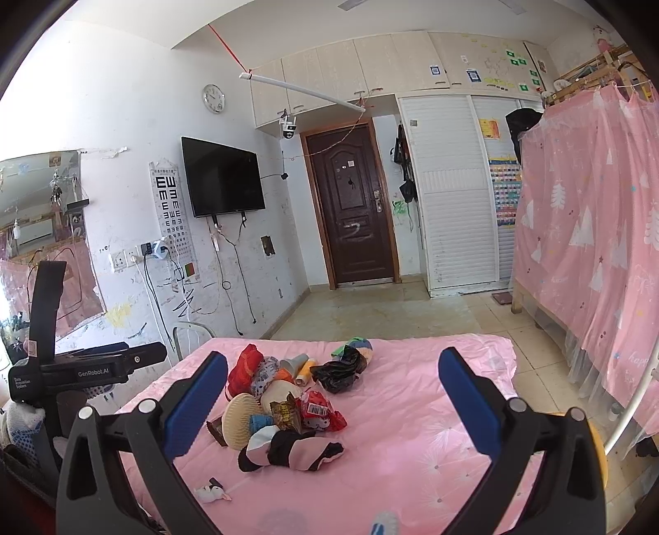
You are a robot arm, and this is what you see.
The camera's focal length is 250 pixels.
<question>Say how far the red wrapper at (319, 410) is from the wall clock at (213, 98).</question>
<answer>approximately 7.5 feet</answer>
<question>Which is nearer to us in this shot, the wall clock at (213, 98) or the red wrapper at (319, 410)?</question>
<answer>the red wrapper</answer>
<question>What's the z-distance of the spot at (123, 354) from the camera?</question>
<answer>approximately 0.5 feet</answer>
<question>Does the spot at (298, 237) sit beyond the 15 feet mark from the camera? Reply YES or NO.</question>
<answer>NO</answer>
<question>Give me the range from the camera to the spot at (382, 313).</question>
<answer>approximately 7.6 feet</answer>
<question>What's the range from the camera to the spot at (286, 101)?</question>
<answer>approximately 6.8 feet</answer>
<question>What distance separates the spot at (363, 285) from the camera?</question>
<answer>approximately 10.4 feet</answer>
